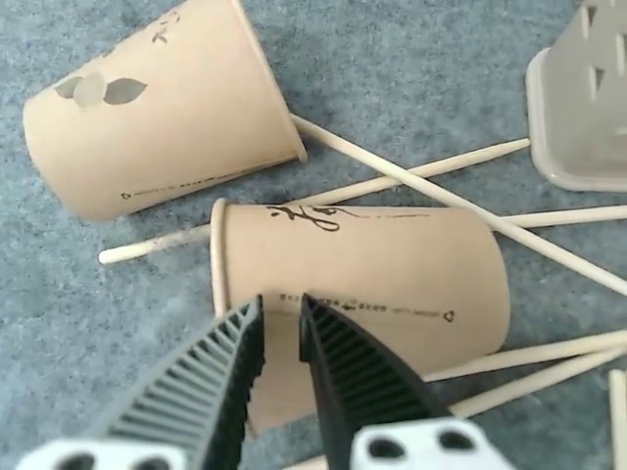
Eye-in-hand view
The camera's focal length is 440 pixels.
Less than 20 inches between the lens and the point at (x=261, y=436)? yes
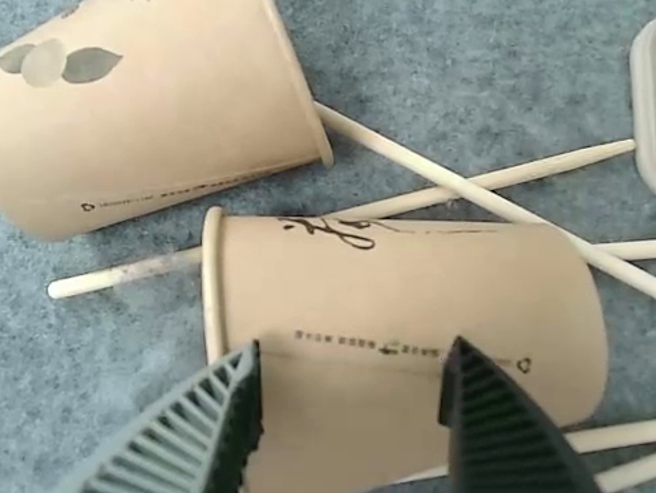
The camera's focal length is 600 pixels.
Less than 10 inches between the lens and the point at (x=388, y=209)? yes
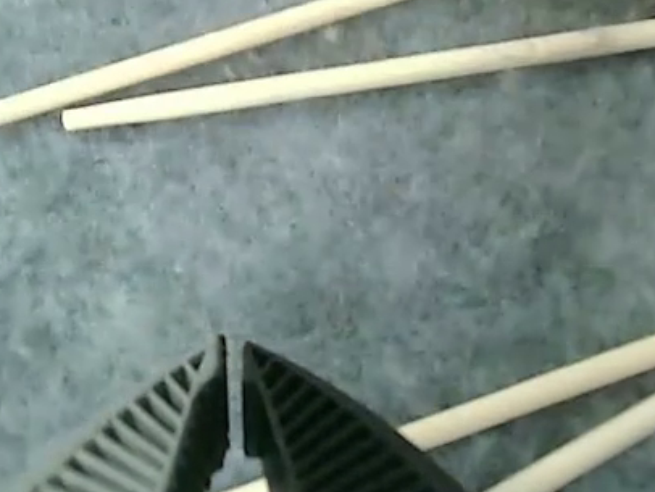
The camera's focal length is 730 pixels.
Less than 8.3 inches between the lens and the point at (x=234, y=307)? yes
